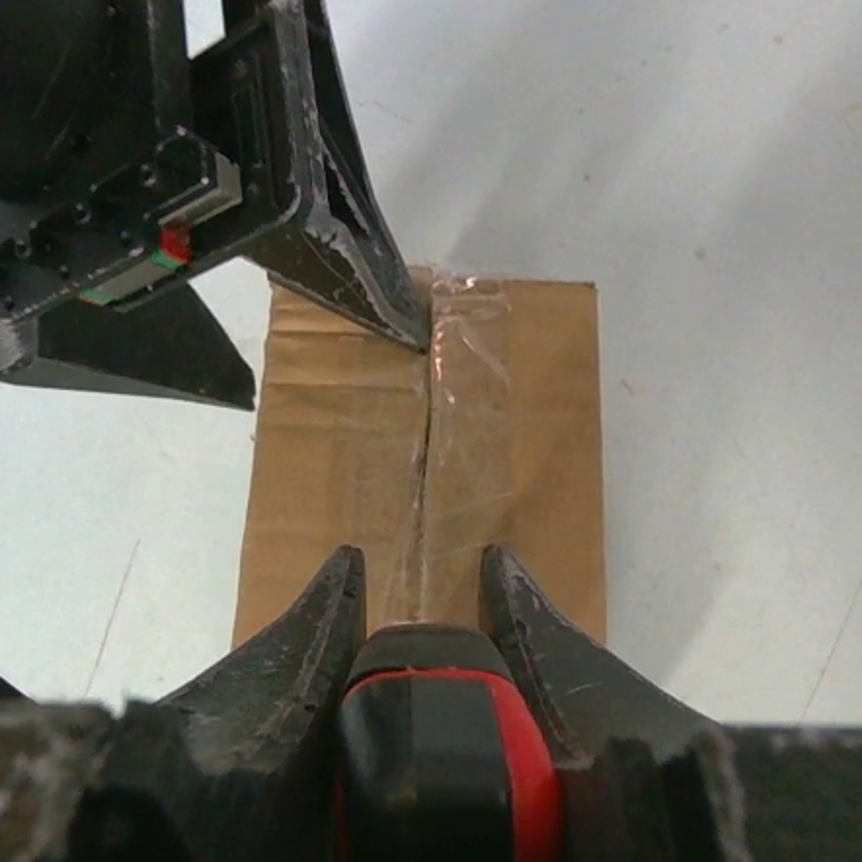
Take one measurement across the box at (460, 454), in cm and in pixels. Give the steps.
Actual size: about 10.2 cm
Edge pixels: (255, 456), (602, 454)
Apparent size = sqrt((602 - 255)^2 + (456 - 454)^2) = 347 px
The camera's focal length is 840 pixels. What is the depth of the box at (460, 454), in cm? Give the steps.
Depth = focal length * actual size / apparent size = 840 * 10.2 / 347 = 24.7 cm
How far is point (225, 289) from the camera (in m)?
0.384
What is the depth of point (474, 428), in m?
0.242
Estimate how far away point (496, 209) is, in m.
0.396
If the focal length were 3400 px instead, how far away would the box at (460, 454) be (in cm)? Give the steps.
Depth = focal length * actual size / apparent size = 3400 * 10.2 / 347 = 99.9 cm
